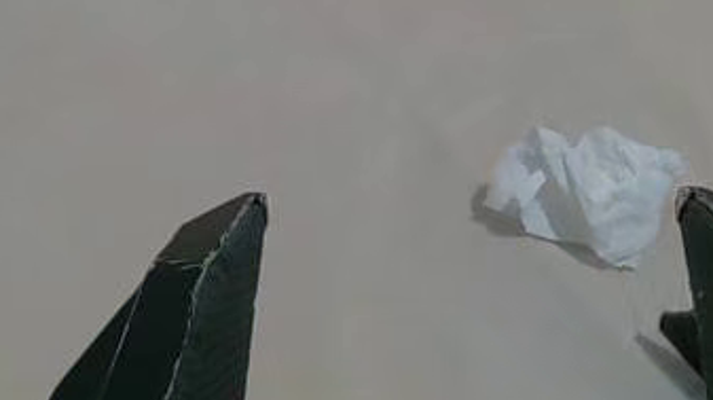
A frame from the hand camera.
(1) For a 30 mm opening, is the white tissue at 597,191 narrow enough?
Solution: no
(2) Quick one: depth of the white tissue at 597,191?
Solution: 28.9 cm
